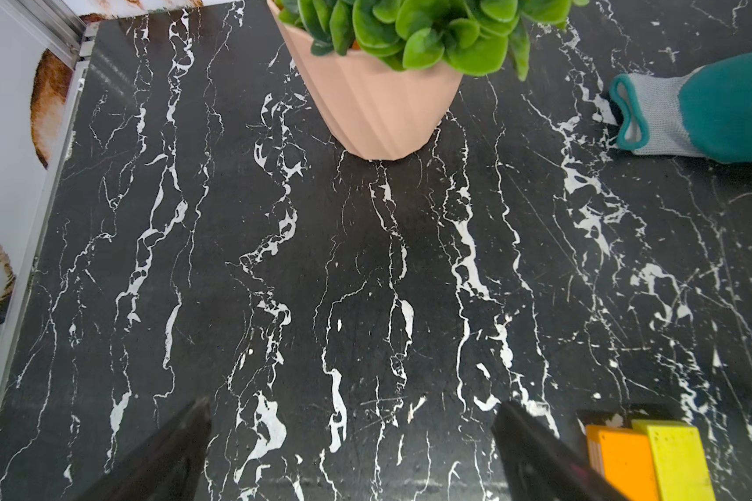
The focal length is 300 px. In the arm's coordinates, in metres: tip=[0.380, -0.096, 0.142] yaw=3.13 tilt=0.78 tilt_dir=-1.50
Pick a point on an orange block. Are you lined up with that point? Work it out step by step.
Orange block: at (617, 448)
Where the gripper would land if lowered vertically: (370, 380)
Gap right in the picture ≈ 0.153 m
Gap up in the picture ≈ -0.036 m
Picture right, in the arm's axes = (cos(yaw), sin(yaw)) = (cos(3.13), sin(3.13)) = (-1.000, 0.012)
Picture up, in the arm's axes = (-sin(yaw), cos(yaw)) = (-0.012, -1.000)
Move = gap right × picture right + gap up × picture up = 0.153 × (-1.000, 0.012) + (-0.036) × (-0.012, -1.000) = (-0.153, 0.038) m
Target = tip + move = (0.380, -0.096) + (-0.153, 0.038) = (0.227, -0.058) m
Distance to move = √((-0.153)² + 0.038²) = 0.158 m
Lined up (within 0.02 m)? 0.158 ≥ 0.02, so no
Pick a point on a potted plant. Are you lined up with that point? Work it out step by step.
Potted plant: at (384, 51)
Where the gripper would land if lowered vertically: (370, 380)
Gap right in the picture ≈ 0.013 m
Gap up in the picture ≈ 0.135 m
Picture right, in the arm's axes = (cos(yaw), sin(yaw)) = (cos(3.13), sin(3.13)) = (-1.000, 0.012)
Picture up, in the arm's axes = (-sin(yaw), cos(yaw)) = (-0.012, -1.000)
Move = gap right × picture right + gap up × picture up = 0.013 × (-1.000, 0.012) + 0.135 × (-0.012, -1.000) = (-0.015, -0.135) m
Target = tip + move = (0.380, -0.096) + (-0.015, -0.135) = (0.365, -0.231) m
Distance to move = √((-0.015)² + (-0.135)²) = 0.136 m
Lined up (within 0.02 m)? 0.136 ≥ 0.02, so no
